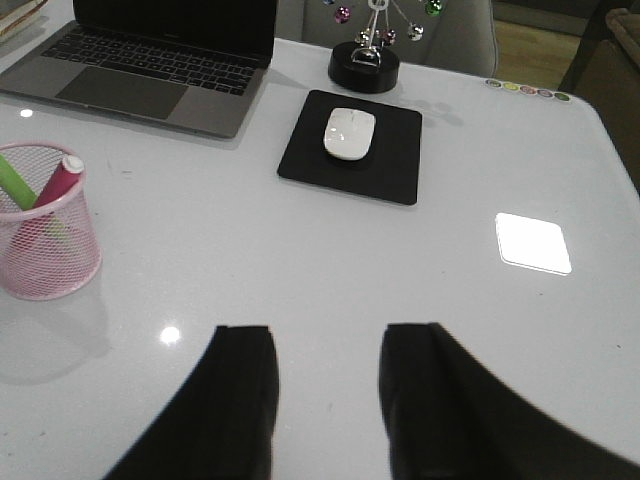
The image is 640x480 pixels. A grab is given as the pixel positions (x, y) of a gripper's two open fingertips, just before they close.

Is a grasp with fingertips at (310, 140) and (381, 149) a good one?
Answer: Yes

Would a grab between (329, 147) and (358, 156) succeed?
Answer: No

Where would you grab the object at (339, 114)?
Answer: [[317, 133], [377, 147]]

